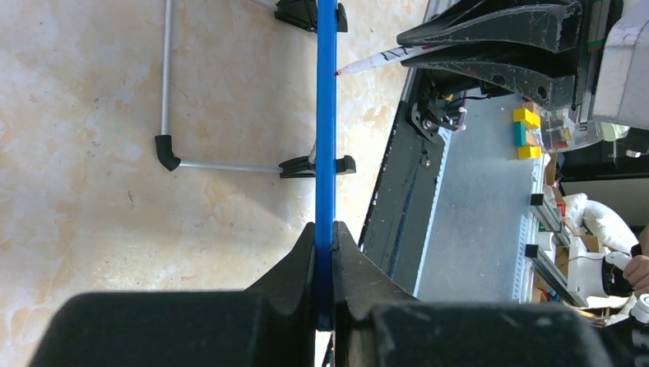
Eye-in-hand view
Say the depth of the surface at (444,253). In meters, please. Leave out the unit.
0.526
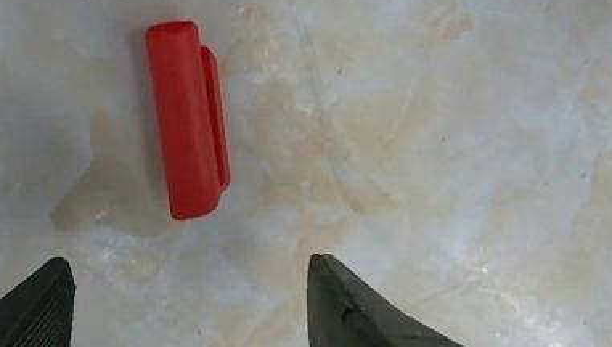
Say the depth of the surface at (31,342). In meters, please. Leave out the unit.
0.099
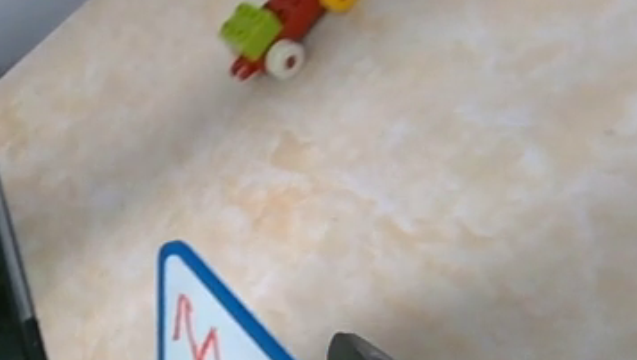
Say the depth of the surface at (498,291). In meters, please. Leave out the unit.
0.450
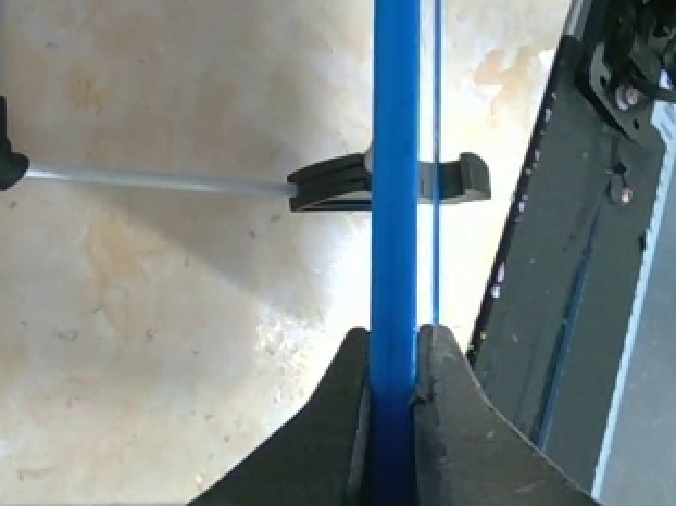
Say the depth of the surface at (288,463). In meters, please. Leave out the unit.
0.091
